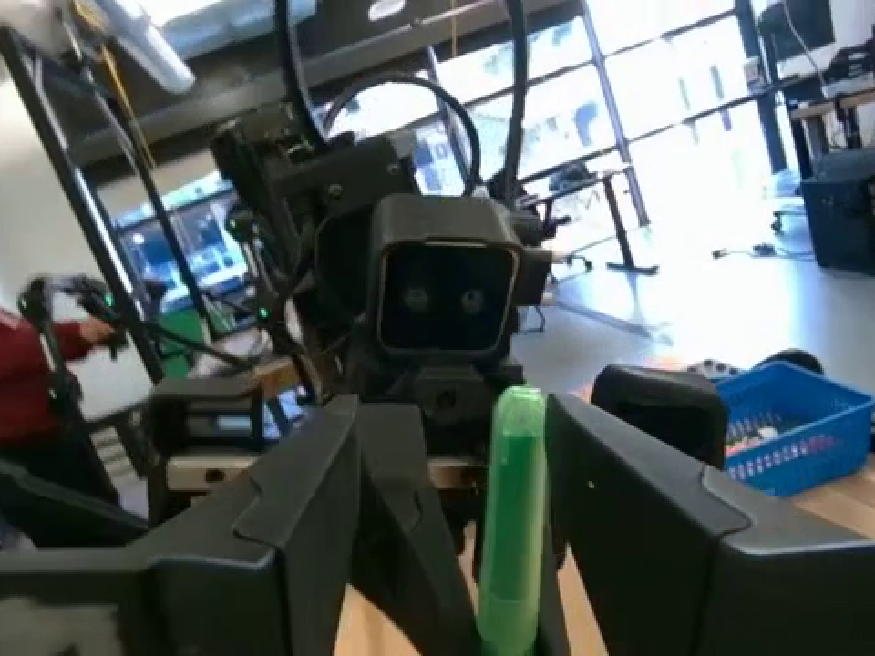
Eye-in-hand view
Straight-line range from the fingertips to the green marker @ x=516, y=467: 0.013 meters.
